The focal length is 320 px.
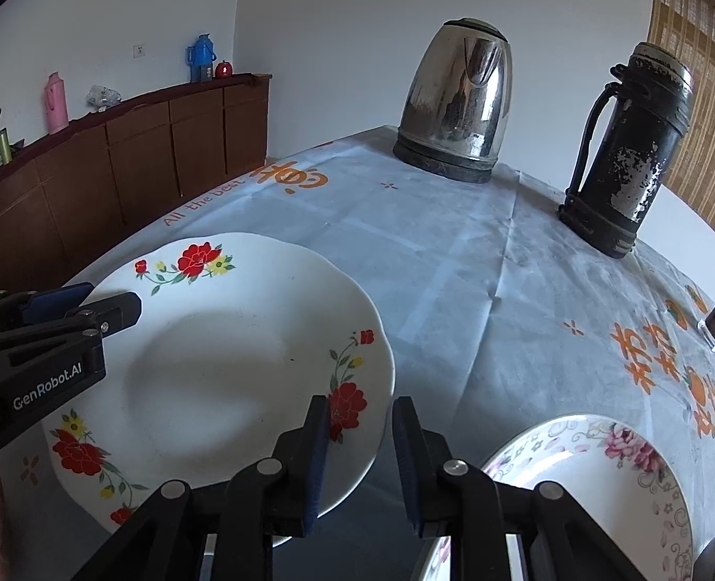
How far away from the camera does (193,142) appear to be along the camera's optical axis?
5.290 feet

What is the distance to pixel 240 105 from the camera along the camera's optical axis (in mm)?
1769

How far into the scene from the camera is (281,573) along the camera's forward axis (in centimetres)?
8.6

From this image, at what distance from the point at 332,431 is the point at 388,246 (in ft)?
0.556

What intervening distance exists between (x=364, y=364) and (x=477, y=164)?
15.19 inches

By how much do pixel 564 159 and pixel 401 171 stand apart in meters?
1.405

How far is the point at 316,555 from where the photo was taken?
9.4 centimetres

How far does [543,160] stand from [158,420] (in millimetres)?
1760

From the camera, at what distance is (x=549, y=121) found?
1208mm

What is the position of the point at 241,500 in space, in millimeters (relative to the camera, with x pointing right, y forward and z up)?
(-27, 58, -47)

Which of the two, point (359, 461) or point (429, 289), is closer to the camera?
point (359, 461)

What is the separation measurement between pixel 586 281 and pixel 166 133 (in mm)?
1939

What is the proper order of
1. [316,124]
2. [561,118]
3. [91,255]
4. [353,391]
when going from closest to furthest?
[353,391]
[561,118]
[91,255]
[316,124]

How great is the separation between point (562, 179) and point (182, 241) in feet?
5.644

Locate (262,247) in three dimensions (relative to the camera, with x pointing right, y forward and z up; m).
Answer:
(-0.057, 0.188, 0.027)

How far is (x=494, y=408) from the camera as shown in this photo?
0.517ft

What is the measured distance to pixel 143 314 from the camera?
157 mm

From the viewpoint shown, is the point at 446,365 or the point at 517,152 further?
the point at 517,152

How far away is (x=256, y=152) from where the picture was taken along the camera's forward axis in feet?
7.025

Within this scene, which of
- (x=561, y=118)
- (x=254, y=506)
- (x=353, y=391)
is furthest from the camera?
(x=561, y=118)

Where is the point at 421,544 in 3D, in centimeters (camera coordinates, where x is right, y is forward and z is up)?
(2.7, 10.1, -10.5)

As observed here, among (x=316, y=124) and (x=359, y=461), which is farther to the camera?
(x=316, y=124)

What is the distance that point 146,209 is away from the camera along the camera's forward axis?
152.7 centimetres
